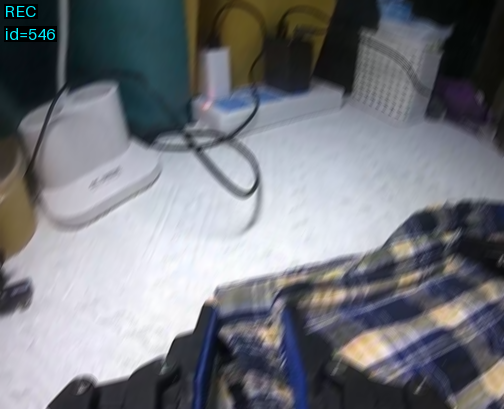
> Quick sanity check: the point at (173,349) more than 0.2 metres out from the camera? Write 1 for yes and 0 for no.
0
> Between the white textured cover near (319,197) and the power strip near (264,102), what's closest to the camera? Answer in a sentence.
For the white textured cover near (319,197) versus the power strip near (264,102), closer to the camera is the white textured cover.
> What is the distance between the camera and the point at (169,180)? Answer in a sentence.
Looking through the camera, the point at (169,180) is about 0.216 metres away.
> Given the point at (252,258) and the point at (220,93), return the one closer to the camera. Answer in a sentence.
Of the two, the point at (252,258) and the point at (220,93), the one nearest the camera is the point at (252,258).
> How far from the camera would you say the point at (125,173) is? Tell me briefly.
The point at (125,173) sits 0.203 metres from the camera.
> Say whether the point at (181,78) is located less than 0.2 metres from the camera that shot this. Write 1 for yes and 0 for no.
0
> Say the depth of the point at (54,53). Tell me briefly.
The point at (54,53) sits 0.155 metres from the camera.
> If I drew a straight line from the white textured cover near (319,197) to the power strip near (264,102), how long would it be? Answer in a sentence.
Taking depth into account, the white textured cover near (319,197) and the power strip near (264,102) are 0.130 metres apart.
